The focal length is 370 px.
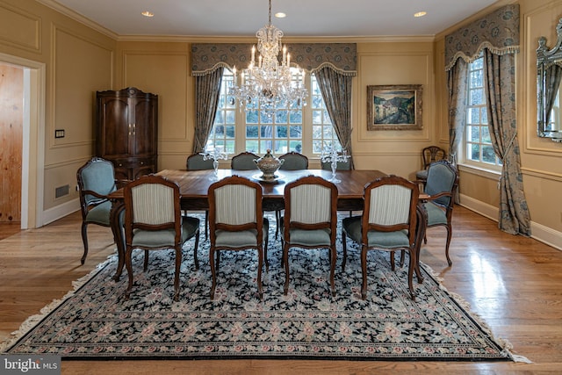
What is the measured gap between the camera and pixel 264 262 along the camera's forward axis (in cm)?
345

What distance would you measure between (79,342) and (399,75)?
6.17 m

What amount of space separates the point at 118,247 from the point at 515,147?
4556 millimetres

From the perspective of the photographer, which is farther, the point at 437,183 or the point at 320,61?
the point at 320,61

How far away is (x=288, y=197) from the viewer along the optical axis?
9.02ft

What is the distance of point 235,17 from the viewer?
17.6ft

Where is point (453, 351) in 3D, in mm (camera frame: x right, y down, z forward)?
(983, 935, 2092)

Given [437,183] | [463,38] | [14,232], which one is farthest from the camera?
[463,38]

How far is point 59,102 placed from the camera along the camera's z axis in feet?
16.5

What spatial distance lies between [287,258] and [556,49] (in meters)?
3.51

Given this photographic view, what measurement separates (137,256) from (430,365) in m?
2.84

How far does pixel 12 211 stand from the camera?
4.98 m

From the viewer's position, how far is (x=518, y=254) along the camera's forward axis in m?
3.72

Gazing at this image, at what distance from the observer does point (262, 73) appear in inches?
158

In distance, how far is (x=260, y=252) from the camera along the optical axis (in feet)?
9.20

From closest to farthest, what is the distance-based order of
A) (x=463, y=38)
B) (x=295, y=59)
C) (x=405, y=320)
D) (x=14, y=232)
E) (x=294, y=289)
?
(x=405, y=320) < (x=294, y=289) < (x=14, y=232) < (x=463, y=38) < (x=295, y=59)

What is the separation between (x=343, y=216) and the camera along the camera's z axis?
17.6ft

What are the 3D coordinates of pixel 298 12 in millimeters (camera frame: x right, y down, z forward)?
(240, -2452, 5152)

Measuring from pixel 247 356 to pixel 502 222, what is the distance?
12.8ft

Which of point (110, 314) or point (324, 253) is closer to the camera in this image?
point (110, 314)

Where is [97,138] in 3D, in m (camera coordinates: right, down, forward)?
(-2.88, -0.77, 5.75)

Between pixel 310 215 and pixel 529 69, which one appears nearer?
pixel 310 215

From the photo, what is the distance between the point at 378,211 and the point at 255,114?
448 cm
